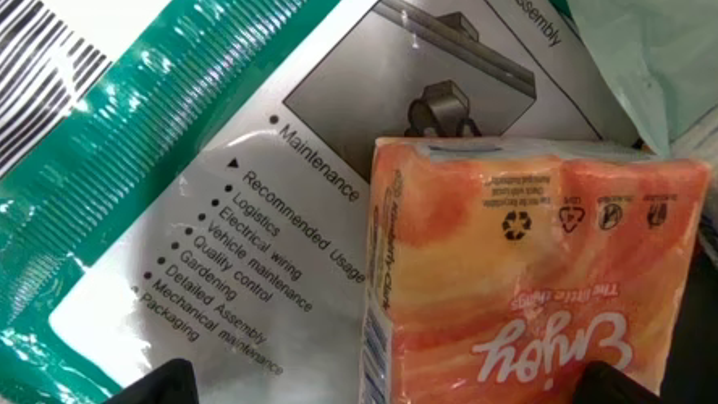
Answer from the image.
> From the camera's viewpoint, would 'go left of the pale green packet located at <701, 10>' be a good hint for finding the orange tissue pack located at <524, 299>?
yes
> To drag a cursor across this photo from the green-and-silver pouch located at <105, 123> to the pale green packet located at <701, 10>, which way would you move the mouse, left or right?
right
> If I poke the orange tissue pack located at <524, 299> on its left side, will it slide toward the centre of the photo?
no
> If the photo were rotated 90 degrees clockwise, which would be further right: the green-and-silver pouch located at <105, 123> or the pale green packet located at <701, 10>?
the pale green packet
